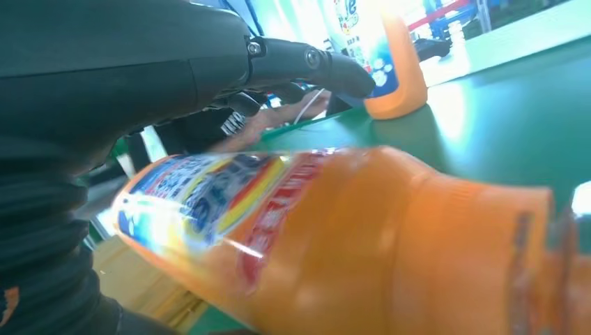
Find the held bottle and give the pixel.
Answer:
(334, 237)

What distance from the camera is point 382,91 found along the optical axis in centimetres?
40.6
